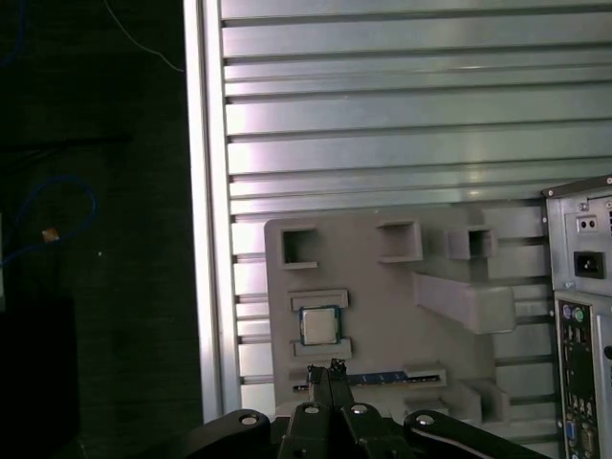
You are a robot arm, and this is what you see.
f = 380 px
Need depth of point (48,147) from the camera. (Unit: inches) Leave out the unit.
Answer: 42.2
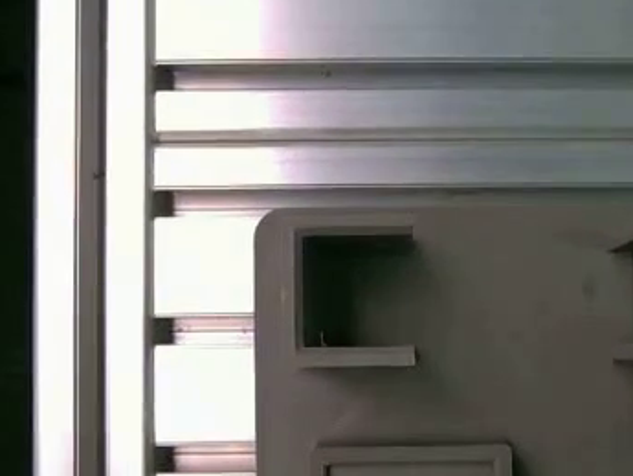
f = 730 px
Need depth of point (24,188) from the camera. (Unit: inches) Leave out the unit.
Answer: 45.3
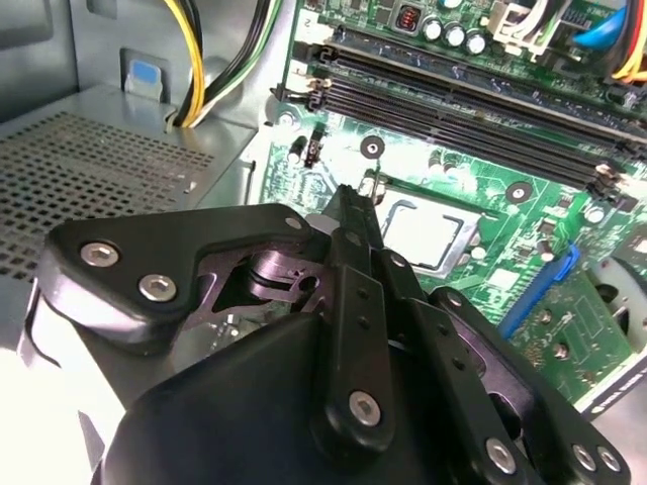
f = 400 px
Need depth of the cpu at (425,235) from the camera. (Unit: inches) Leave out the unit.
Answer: 8.4
